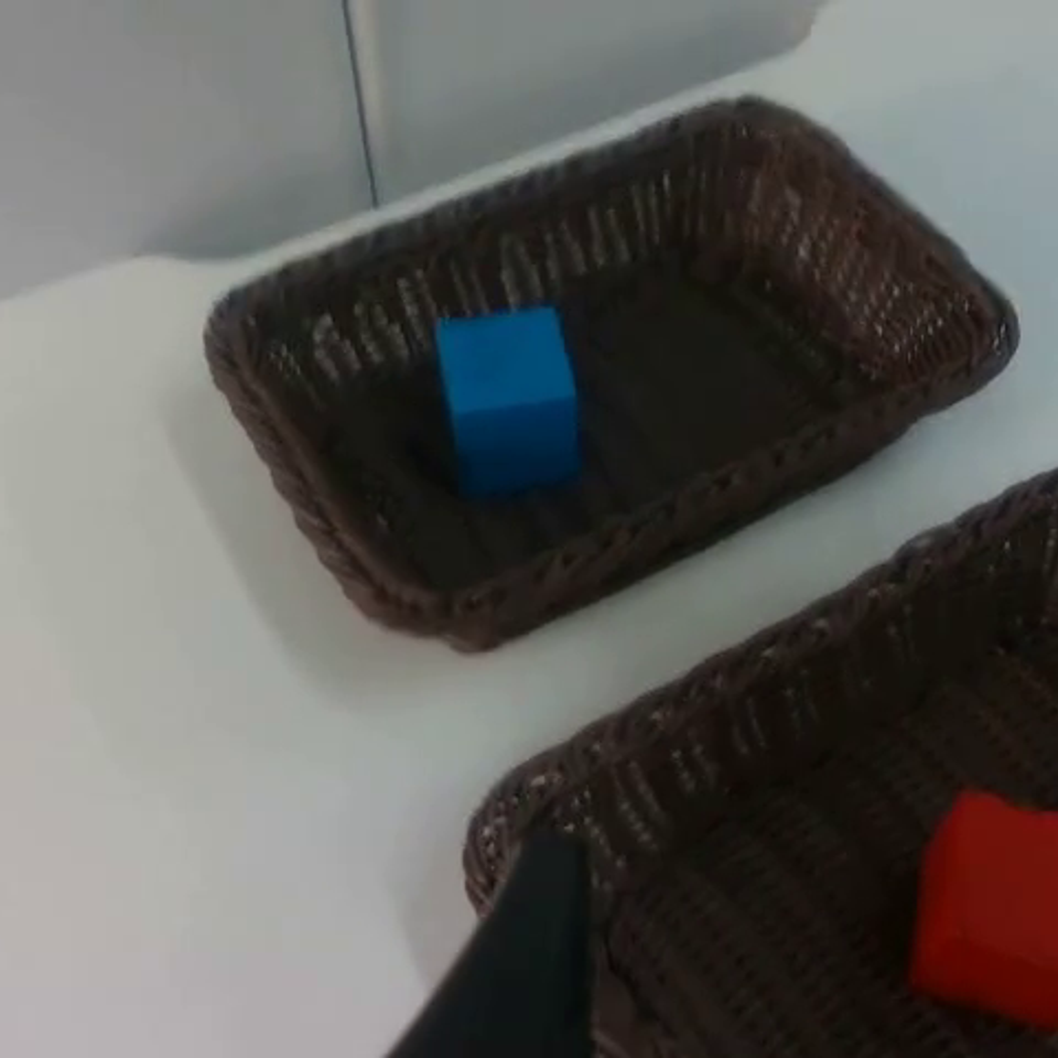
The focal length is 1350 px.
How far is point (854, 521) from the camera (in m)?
0.572
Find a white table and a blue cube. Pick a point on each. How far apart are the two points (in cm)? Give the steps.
White table: at (104, 728), depth ≈ 51.2 cm
Blue cube: at (505, 395), depth ≈ 51.7 cm
Offset across the image ≈ 19.6 cm
Depth offset = 51.7 - 51.2 = 0.5 cm
Total distance = √(offset across the image² + depth offset²) = √(19.6² + 0.5²) = 19.6 cm
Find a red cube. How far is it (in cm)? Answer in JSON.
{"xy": [1010, 904], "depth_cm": 40.9}
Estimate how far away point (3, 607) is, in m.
0.544
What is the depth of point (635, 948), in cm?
45.1
